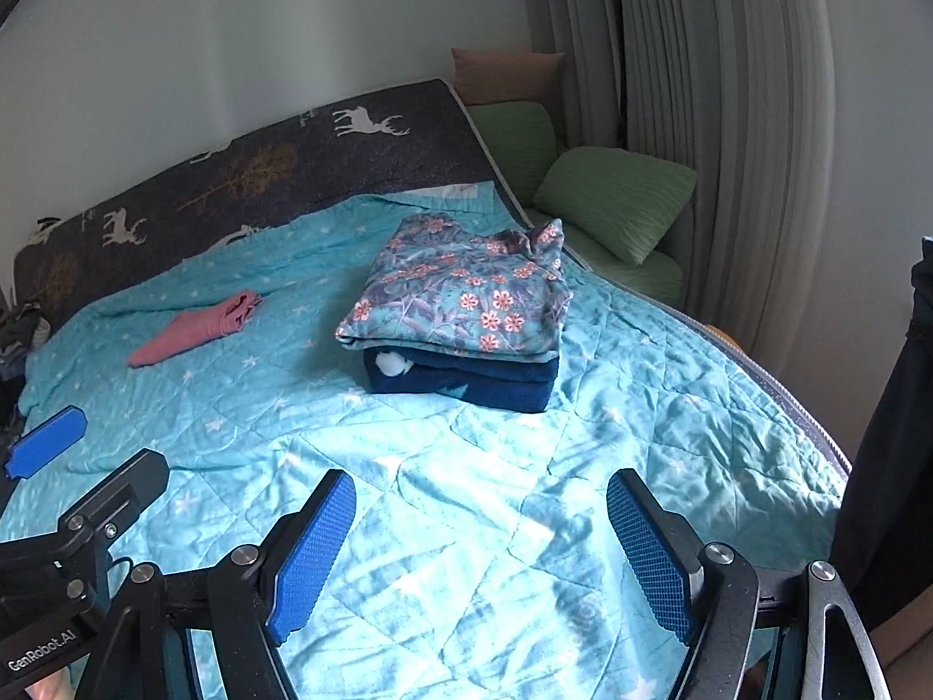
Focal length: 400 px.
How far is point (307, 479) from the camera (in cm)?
29.4
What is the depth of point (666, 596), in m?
0.068
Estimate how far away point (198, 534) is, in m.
0.234
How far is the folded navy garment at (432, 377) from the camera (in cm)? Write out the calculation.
Physical size ≈ 17.6 cm
Edge pixels: (367, 373), (553, 386)
Size in the image = √((553 − 367)² + (386 − 373)²) = 186 px
Distance = focal length × physical size ÷ size in the image = 400 × 17.6 ÷ 186 = 37.8 cm
